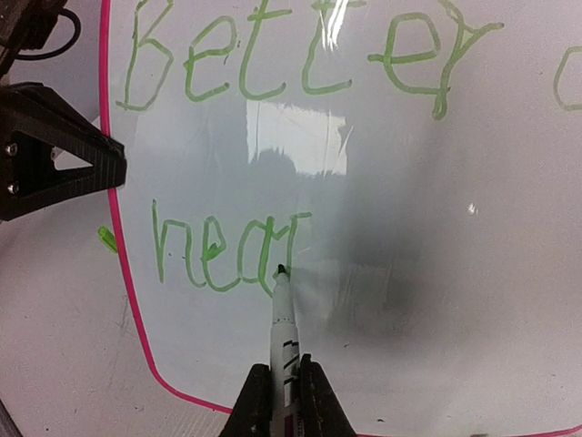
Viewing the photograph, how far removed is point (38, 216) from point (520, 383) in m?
0.59

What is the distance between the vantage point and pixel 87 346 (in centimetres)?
25.8

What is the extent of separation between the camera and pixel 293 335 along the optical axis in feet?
0.33

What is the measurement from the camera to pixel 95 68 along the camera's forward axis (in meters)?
0.49

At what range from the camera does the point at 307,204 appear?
0.13 m

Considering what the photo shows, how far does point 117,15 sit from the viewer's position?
0.383ft

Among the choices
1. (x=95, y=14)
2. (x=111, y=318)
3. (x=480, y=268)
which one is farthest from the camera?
(x=95, y=14)

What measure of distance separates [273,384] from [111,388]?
0.24 metres

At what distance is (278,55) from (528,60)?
0.10 metres

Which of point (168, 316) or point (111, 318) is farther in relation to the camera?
point (111, 318)

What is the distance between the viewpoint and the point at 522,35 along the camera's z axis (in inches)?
3.19

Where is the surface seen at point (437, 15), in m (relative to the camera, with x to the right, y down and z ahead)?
(0.057, -0.075, 0.089)

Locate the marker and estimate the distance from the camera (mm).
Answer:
[282, 319], 109 mm

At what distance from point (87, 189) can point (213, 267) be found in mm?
76

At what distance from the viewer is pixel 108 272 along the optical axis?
1.010 ft

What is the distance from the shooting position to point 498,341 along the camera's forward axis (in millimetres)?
119

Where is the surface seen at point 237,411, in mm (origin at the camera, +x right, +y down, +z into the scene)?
(-11, 46, 66)

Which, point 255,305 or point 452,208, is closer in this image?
point 452,208
